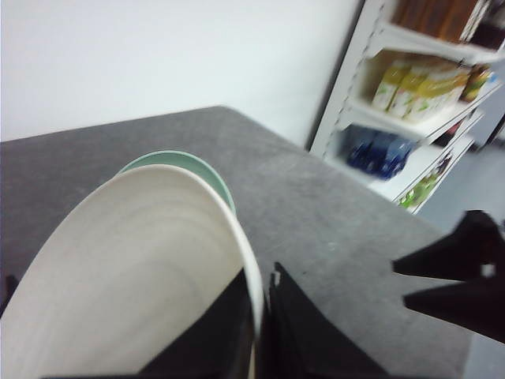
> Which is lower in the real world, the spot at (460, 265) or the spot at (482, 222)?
the spot at (460, 265)
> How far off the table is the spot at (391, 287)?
0.0 cm
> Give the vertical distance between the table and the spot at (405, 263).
19.8 cm
